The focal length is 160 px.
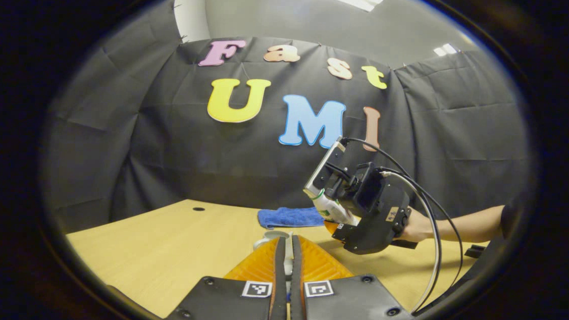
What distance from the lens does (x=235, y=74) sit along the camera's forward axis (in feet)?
2.756

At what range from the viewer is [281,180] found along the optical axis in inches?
32.21

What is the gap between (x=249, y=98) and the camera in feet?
2.724

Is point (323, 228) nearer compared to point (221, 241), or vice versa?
point (221, 241)

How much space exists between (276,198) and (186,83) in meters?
0.945

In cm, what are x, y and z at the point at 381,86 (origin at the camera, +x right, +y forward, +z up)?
(74.3, 97.6, 66.1)

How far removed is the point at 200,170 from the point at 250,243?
54.5cm

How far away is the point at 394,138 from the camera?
0.912 m

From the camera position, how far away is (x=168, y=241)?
0.960ft

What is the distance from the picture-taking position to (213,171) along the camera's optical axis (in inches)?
30.67

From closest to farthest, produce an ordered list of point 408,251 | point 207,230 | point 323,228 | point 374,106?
point 408,251 < point 207,230 < point 323,228 < point 374,106

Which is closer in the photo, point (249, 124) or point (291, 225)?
point (291, 225)

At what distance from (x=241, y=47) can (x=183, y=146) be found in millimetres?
892

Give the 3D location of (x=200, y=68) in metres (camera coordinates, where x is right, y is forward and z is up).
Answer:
(-0.544, 0.788, 0.680)

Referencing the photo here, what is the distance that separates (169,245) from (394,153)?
1.234 metres

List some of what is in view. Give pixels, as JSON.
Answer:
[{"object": "teapot lid", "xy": [271, 237]}]

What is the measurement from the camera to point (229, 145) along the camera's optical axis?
0.796 meters

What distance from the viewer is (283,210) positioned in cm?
70.6
